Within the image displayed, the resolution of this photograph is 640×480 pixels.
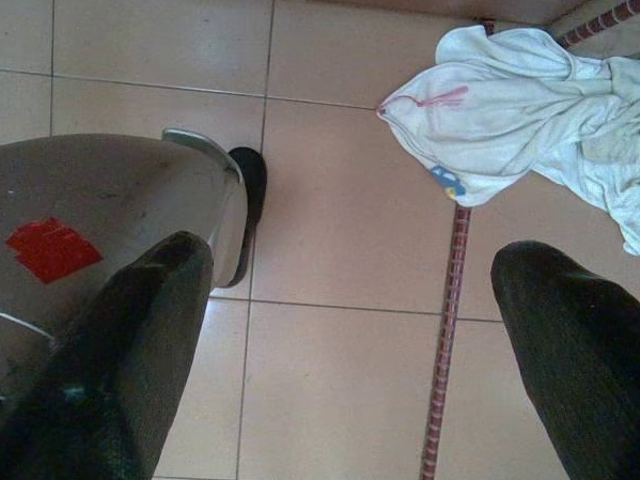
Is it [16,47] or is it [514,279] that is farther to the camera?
[16,47]

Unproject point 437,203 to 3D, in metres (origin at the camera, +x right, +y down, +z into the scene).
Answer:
(0.179, -0.056, 0.656)

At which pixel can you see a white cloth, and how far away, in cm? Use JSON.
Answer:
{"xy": [527, 117], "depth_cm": 60.2}

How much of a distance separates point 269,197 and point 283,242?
0.071 m

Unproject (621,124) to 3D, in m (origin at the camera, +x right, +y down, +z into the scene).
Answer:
(0.426, -0.164, 0.608)

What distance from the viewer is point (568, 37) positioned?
55.8 cm

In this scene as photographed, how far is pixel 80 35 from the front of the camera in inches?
22.68

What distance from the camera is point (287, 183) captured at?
25.08 inches

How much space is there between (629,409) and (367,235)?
0.600 m

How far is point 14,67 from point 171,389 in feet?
2.260

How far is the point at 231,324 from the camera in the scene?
0.668 m

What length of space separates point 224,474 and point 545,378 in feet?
2.472

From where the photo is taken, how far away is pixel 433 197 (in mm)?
654

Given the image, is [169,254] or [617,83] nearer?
[169,254]

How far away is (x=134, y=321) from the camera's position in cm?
6.3

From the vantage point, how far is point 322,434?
71.2 cm

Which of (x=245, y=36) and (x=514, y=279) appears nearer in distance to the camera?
(x=514, y=279)

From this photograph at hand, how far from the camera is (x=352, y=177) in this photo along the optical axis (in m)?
0.643
